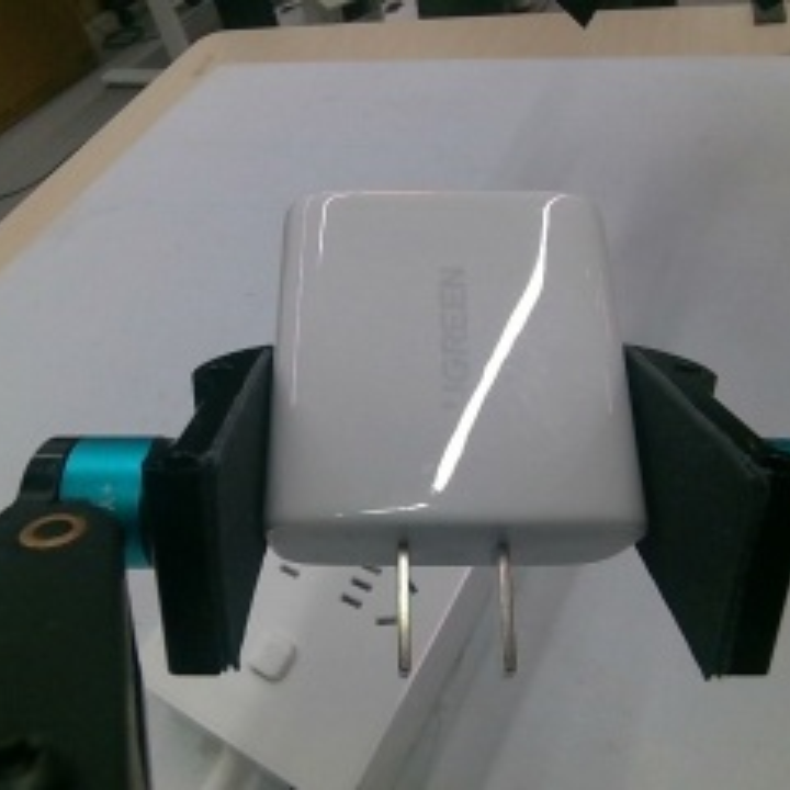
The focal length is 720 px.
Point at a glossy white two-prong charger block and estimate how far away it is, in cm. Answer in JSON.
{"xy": [452, 422], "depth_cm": 7.9}
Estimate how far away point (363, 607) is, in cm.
22.7
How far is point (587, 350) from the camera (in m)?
0.08
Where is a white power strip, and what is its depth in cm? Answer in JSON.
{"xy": [317, 712], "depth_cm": 20.8}
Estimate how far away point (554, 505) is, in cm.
7.7
